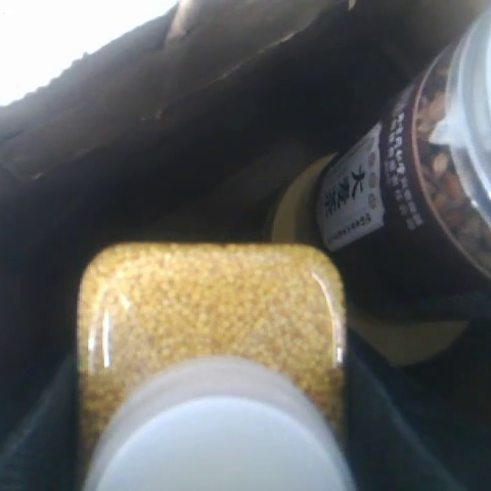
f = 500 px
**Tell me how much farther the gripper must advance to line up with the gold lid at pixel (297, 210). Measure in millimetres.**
I'd say 91 millimetres.

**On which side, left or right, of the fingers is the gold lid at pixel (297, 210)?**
For the gold lid at pixel (297, 210), it's right.

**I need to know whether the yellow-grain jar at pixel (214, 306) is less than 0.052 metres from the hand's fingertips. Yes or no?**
Yes

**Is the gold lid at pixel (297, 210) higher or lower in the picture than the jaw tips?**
The gold lid at pixel (297, 210) is higher in the picture.

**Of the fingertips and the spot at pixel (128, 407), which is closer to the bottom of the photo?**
The spot at pixel (128, 407) is nearer the bottom of the photo than the fingertips.

